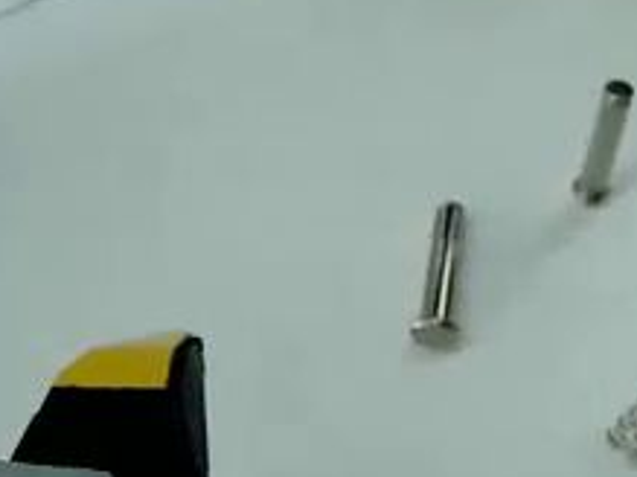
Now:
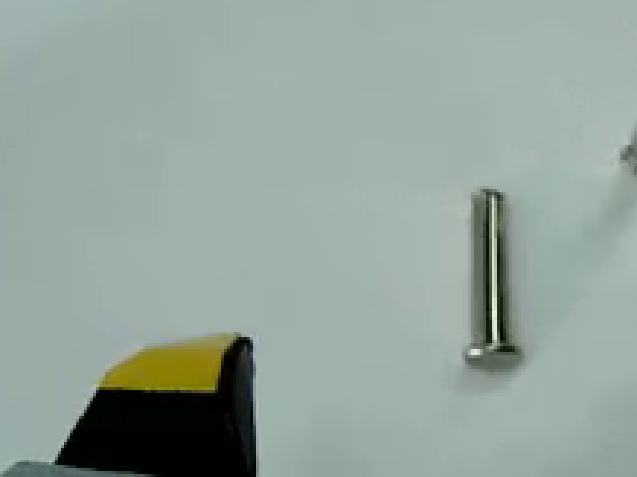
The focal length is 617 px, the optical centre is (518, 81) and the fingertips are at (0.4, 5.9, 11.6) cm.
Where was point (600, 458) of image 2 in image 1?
[523, 433]
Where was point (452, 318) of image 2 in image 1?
[406, 306]
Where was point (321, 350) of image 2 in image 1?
[283, 335]
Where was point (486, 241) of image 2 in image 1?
[444, 245]
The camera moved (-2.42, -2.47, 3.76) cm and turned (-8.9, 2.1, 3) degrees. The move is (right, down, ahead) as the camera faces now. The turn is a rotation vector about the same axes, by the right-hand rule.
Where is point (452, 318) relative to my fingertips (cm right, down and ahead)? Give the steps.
In image 1: (406, 306)
Lens distortion: large, but it mostly cancels out here
With the camera's turn undone = (406, 306) rotated by (8.9, -2.1, -3) degrees = (397, 209)
Shift in y = 209 − 318 = -109 px
Pixels from centre = 209 − 81 = 128 px
Depth = (focal length × move down − pixels from centre × move ahead) ÷ shift = (617 × (-2.47) − 128 × 3.76) ÷ (-109) = (-1523.99 − 481.28) ÷ (-109) = -2005.27 ÷ (-109) = 18.4 cm
Right of the camera ≈ -2.1 cm
Down from the camera ≈ 7.4 cm
From the fingertips = (right, down, depth) − fingertips = (-2.1, 7.4, 18.4) − (0.4, 5.9, 11.6) = (-2.5, 1.5, 6.8) cm
Would closing now pinch that exact spot? no
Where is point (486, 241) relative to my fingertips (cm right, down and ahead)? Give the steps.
In image 1: (444, 245)
Lens distortion: small
With the camera's turn undone = (444, 245) rotated by (8.9, -2.1, -3) degrees = (429, 150)
Shift in y = 150 − 241 = -91 px
Pixels from centre = 150 − 81 = 69 px
Depth = (focal length × move down − pixels from centre × move ahead) ÷ shift = (617 × (-2.47) − 69 × 3.76) ÷ (-91) = (-1523.99 − 259.44) ÷ (-91) = -1783.43 ÷ (-91) = 19.6 cm
Right of the camera = (x − centre x) × depth ÷ focal length = (486 − 518) × 19.6 ÷ 617 = -1.0 cm
Down from the camera = (y − centre y) × depth ÷ focal length = (241 − 81) × 19.6 ÷ 617 = 5.1 cm
From the fingertips = (right, down, depth) − fingertips = (-1.0, 5.1, 19.6) − (0.4, 5.9, 11.6) = (-1.4, -0.8, 8.0) cm
Would closing now pinch that exact spot? no
